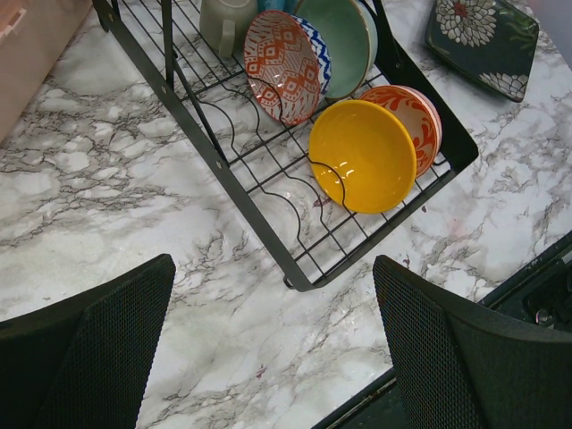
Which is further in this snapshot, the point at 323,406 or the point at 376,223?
the point at 376,223

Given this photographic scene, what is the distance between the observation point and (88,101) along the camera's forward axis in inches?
15.00

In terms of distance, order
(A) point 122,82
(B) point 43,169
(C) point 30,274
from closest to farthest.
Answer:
(C) point 30,274, (B) point 43,169, (A) point 122,82

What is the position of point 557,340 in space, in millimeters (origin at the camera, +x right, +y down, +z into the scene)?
(38, 17, 49)

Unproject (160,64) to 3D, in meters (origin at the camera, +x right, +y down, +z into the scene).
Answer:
(-0.153, -0.184, 0.414)

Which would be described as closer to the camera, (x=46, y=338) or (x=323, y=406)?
(x=46, y=338)

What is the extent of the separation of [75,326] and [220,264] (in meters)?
0.297

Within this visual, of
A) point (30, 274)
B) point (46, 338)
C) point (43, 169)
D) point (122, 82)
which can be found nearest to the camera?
point (46, 338)

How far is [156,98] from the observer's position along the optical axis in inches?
15.87

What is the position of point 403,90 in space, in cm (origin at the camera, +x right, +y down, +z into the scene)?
(11.8, -13.2, 35.8)

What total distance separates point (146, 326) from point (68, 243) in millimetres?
277

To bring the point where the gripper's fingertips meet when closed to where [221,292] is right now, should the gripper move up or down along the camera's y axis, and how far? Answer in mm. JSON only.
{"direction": "down", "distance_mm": 59}

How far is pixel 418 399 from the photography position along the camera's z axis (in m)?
0.098

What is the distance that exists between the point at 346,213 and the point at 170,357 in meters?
0.253

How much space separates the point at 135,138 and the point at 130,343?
32.8cm

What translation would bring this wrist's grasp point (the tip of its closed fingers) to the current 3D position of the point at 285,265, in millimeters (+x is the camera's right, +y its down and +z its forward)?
(4, 28, 202)

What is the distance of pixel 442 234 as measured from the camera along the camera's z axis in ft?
1.529

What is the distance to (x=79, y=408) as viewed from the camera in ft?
0.270

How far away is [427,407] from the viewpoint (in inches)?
3.60

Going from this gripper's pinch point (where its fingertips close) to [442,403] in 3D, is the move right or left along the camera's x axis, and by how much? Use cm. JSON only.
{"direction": "right", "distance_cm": 4.3}

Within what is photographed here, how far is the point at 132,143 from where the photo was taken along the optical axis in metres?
0.383

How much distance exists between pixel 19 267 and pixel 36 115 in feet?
0.521

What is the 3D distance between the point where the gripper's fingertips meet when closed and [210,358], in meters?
0.245

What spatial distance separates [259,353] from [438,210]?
0.300 metres

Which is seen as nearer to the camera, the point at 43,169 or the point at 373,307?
the point at 43,169

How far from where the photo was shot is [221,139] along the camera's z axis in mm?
411

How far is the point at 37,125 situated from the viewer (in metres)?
0.360
